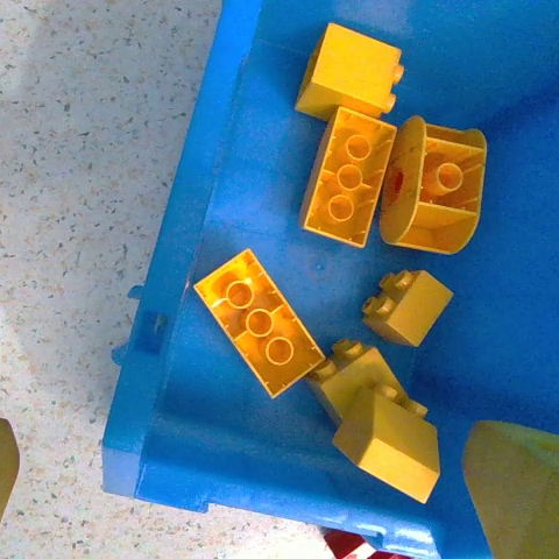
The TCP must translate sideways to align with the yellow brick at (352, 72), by 5.3 centimeters right.
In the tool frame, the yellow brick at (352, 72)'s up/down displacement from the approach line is 6.3 centimeters up.
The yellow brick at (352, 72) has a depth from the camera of 21.4 centimeters.
